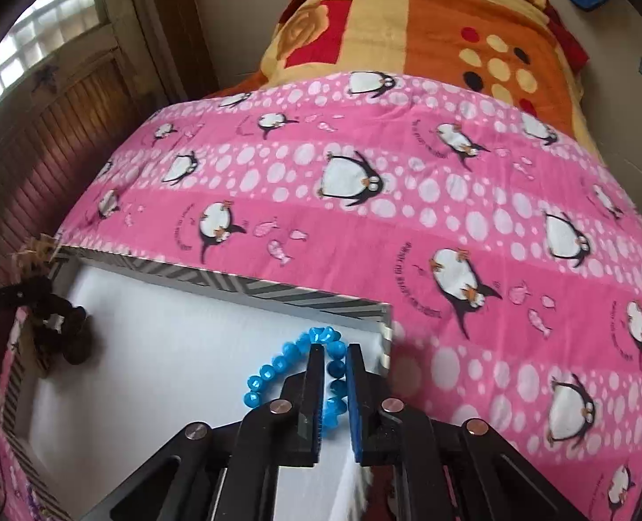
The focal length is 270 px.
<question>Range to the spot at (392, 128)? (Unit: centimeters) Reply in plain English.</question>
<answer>The spot at (392, 128) lies at roughly 23.0 centimeters from the camera.</answer>
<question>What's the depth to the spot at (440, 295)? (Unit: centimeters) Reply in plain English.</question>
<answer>In camera coordinates, the spot at (440, 295) has a depth of 16.2 centimeters.</answer>
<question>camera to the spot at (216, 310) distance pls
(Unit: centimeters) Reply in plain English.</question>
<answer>The spot at (216, 310) appears at a camera distance of 16.9 centimeters.</answer>
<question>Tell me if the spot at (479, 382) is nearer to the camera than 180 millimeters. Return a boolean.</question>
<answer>True</answer>
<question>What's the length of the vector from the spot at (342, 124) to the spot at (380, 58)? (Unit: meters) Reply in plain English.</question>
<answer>The 3D distance between the spot at (342, 124) and the spot at (380, 58) comes to 0.135 meters.</answer>
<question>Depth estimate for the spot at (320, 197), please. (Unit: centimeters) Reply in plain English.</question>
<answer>Looking through the camera, the spot at (320, 197) is about 21.5 centimeters away.</answer>
